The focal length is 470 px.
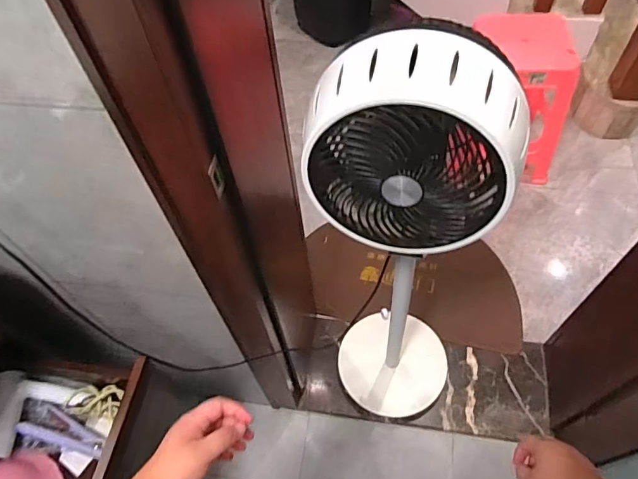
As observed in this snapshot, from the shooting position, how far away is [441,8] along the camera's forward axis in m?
1.82

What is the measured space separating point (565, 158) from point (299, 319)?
122.8cm

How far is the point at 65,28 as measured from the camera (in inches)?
14.95

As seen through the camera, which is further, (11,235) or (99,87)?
(11,235)

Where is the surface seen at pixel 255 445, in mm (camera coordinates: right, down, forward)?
(-175, 571, 1293)

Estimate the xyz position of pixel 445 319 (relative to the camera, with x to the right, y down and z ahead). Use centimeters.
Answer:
(39.8, 25.1, 147.0)

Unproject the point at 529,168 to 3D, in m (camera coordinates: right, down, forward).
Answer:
(0.742, -0.245, 1.665)

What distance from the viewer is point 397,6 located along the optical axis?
1963 mm

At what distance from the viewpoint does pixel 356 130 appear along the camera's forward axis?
1.649 ft

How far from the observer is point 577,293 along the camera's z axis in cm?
145.6

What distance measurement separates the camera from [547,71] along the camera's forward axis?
1.42 meters

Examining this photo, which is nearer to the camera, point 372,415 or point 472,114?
point 472,114

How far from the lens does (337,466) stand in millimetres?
1254

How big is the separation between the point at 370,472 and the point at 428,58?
3.599 feet

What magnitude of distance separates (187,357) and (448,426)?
727mm

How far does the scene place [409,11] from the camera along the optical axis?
1934 mm

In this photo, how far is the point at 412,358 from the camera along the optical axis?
4.368 ft

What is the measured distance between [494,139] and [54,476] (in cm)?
89.4

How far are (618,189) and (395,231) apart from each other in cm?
144.6

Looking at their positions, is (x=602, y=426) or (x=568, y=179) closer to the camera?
(x=602, y=426)

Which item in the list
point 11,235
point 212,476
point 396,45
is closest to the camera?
point 396,45

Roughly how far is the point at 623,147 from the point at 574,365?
102.6 cm

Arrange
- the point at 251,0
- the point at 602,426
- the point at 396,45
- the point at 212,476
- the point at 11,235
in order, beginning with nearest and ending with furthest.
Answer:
the point at 396,45
the point at 251,0
the point at 11,235
the point at 602,426
the point at 212,476
